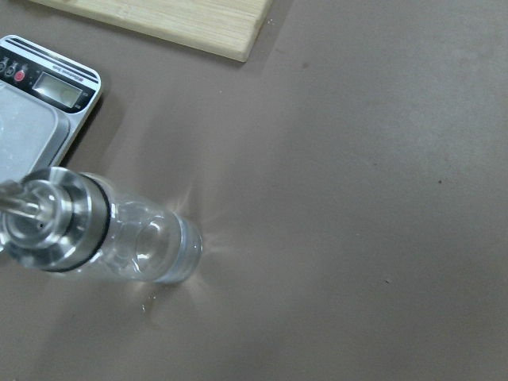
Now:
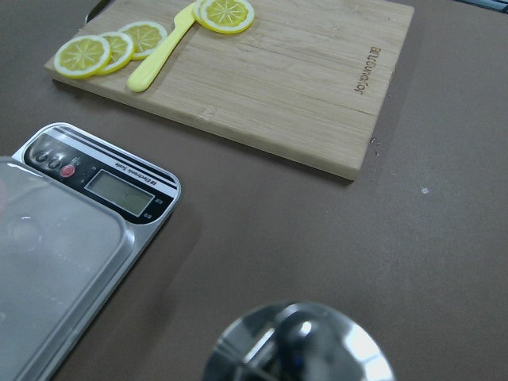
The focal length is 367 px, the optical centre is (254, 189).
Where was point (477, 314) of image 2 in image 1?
[324, 164]
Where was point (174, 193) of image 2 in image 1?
[96, 86]
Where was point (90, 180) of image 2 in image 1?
[35, 82]
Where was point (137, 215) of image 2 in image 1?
[71, 106]
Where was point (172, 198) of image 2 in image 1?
[95, 91]
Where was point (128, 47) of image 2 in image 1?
out of view
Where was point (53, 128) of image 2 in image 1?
[5, 40]
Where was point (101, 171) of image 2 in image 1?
[43, 73]
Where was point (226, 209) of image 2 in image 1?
[142, 96]
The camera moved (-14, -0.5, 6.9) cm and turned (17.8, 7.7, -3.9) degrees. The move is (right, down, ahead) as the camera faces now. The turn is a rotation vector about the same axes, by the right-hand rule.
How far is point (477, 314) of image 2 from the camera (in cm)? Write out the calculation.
Match in image 1: (324, 164)
Lens distortion: small
Corrected for the turn = (324, 164) rotated by (-17.8, -7.7, 3.9) degrees = (272, 283)
Disparity in x = 272 − 477 = -205 px
Pixels from centre = 272 − 254 = 18 px
Depth = (focal length × move right − pixels from centre × move ahead) / disparity = (367 × (-14) − 18 × 6.9) / (-205) = (-5138 − 124.2) / (-205) = -5262.2 / (-205) = 25.7 cm
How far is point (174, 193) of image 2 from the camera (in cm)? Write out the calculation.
Match in image 1: (96, 86)
Lens distortion: small
Corrected for the turn = (96, 86) rotated by (-17.8, -7.7, 3.9) degrees = (46, 187)
Disparity in x = 46 − 174 = -128 px
Pixels from centre = 46 − 254 = -208 px
Depth = (focal length × move right − pixels from centre × move ahead) / disparity = (367 × (-14) − (-208) × 6.9) / (-128) = (-5138 − (-1435.2)) / (-128) = -3702.8 / (-128) = 28.9 cm
